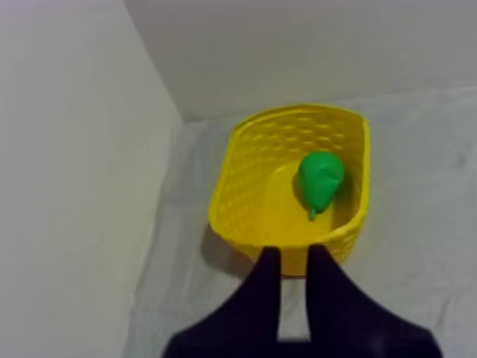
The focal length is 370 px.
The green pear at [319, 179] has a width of 0.065 m.
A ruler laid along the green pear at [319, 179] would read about 0.092 m.
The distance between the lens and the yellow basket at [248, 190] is 0.553 m.
